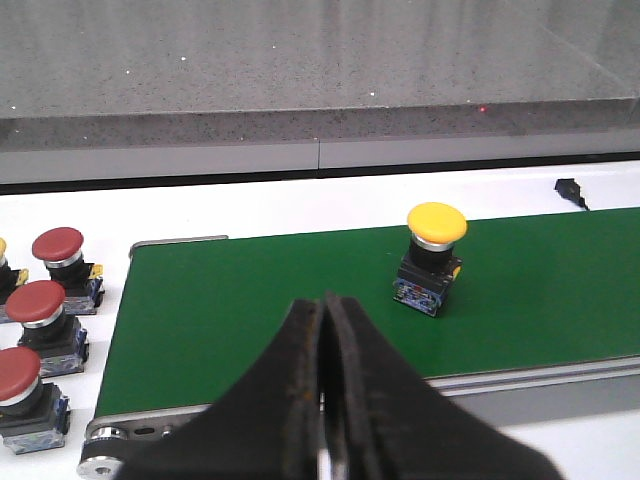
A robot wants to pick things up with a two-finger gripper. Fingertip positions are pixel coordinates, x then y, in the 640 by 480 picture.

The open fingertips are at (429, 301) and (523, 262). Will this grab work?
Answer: No

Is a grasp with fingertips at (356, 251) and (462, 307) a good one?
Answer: No

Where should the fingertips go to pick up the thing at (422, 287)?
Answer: [[389, 258], [471, 246]]

